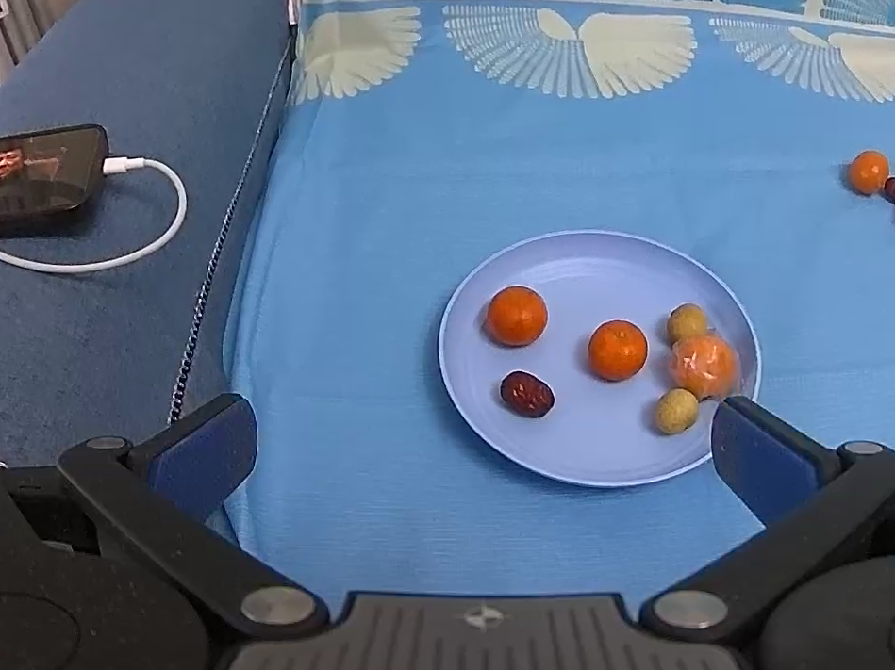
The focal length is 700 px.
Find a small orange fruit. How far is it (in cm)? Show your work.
Position in the image: (517, 315)
Opposite edges: (487, 307), (545, 326)
Span in pixels = sqrt((545 - 487)^2 + (326 - 307)^2) = 61 px
Actual span ≈ 3.8 cm
Distance = focal length * actual span / span in pixels = 700 * 3.8 / 61 = 43.6 cm
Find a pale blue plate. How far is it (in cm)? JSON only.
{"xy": [601, 437], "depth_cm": 39.7}
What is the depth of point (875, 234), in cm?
52.5
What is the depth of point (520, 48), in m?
0.727
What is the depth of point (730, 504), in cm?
36.0
